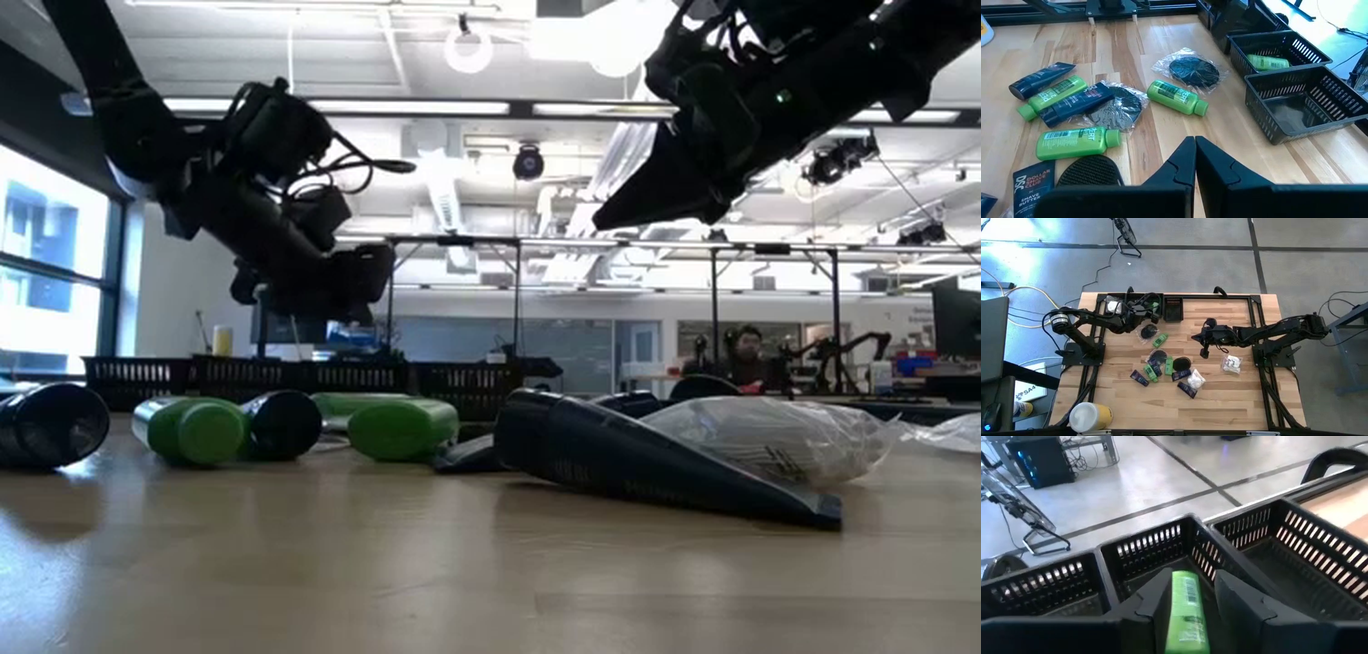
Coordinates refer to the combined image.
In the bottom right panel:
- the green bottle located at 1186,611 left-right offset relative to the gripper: Left by 1 millimetre
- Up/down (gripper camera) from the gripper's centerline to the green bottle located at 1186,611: Down
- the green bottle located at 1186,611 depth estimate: 170 millimetres
